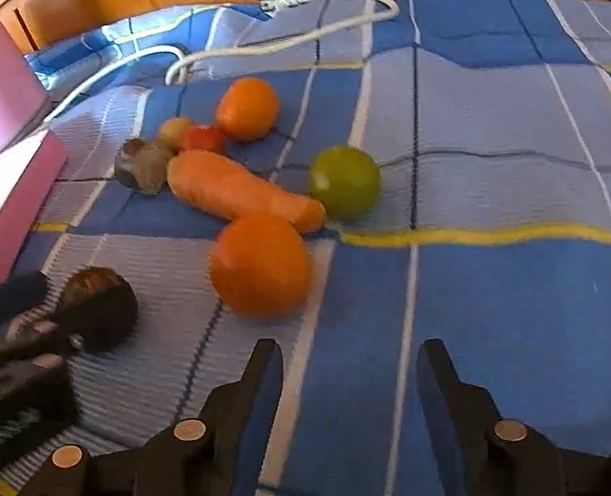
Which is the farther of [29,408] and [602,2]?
[602,2]

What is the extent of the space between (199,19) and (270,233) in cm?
36.2

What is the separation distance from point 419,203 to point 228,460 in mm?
143

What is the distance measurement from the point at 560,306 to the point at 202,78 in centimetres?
28.9

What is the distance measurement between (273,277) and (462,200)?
0.092 meters

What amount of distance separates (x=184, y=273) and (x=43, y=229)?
0.457 ft

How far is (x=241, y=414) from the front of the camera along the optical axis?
85 millimetres

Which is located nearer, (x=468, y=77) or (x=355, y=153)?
(x=355, y=153)

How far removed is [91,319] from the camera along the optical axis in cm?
16.1

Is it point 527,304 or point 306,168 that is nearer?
point 527,304

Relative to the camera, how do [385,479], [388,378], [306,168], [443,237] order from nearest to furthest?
[385,479], [388,378], [443,237], [306,168]

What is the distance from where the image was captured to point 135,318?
17.8 cm

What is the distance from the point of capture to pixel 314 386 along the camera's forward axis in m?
0.142

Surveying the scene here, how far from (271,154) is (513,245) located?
14.4 cm

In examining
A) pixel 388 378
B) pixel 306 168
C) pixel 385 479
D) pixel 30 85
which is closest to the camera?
pixel 385 479

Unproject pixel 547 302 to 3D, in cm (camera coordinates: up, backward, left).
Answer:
(-2.1, -13.7, -8.9)

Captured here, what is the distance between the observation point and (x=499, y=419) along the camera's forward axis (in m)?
0.077

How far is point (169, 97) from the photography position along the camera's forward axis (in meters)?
0.297

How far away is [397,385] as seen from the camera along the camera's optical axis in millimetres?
135

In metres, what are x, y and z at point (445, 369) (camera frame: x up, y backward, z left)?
(-0.030, -0.096, -0.034)

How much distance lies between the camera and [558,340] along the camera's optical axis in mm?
127

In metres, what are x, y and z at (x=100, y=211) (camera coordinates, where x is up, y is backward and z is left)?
(0.023, -0.247, 0.132)

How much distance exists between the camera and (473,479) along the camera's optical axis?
2.54 inches
